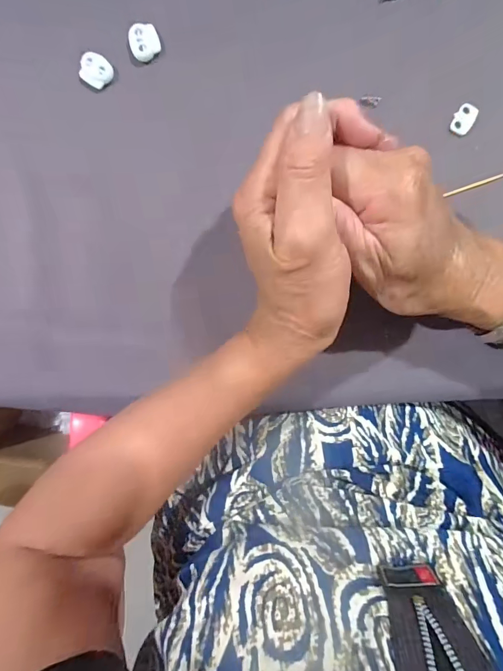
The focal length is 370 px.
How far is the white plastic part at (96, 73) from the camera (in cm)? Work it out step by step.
Edge pixels: (96, 52), (96, 90)
Actual size ≈ 2.5 cm
Size in pixels = 90 - 52 = 38 px
Depth = focal length * actual size / size in pixels = 370 * 2.5 / 38 = 24.3 cm
